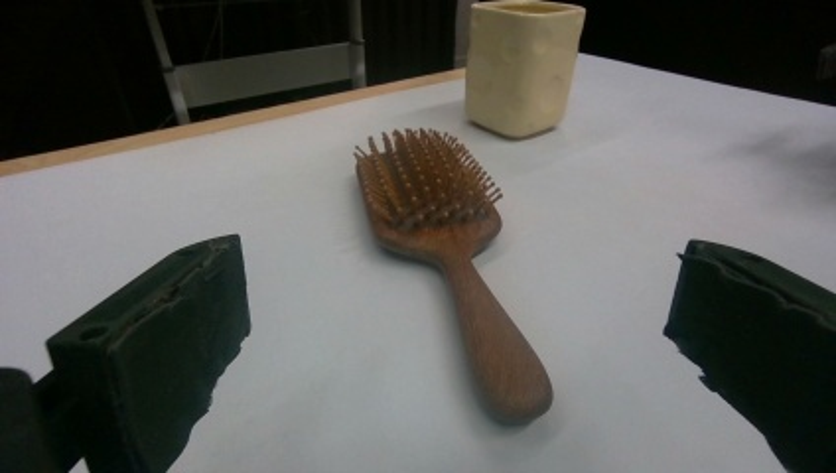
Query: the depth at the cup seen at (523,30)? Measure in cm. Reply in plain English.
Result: Relative to the camera, the cup seen at (523,30) sits at a depth of 35.4 cm.
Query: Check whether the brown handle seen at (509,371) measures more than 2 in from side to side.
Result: No.
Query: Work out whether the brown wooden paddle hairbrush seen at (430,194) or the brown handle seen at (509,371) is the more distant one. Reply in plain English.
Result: Between the brown wooden paddle hairbrush seen at (430,194) and the brown handle seen at (509,371), the more distant from the lens is the brown wooden paddle hairbrush.
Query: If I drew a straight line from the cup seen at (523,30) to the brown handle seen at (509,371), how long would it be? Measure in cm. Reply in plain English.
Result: In the real scene, the cup seen at (523,30) and the brown handle seen at (509,371) are separated by 29.4 cm, point to point.
